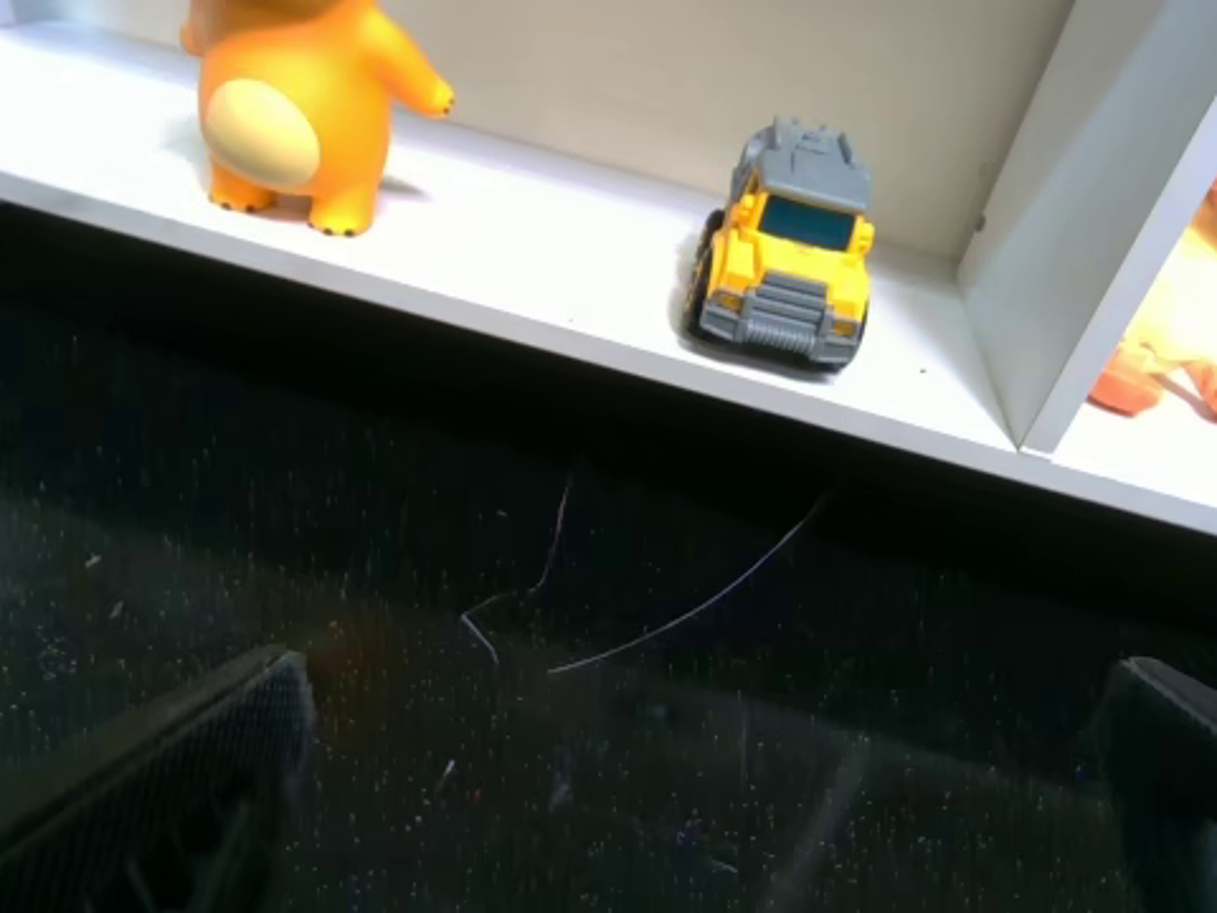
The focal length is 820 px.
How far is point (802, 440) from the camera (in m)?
0.446
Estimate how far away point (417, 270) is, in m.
0.311
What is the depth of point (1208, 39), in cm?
24.5
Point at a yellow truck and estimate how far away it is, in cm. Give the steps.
Location: (782, 270)
Endpoints: (767, 349), (820, 130)
Apparent size = sqrt((820 - 767)^2 + (349 - 130)^2) = 225 px
Actual size ≈ 7.9 cm
Depth = focal length * actual size / apparent size = 820 * 7.9 / 225 = 28.8 cm
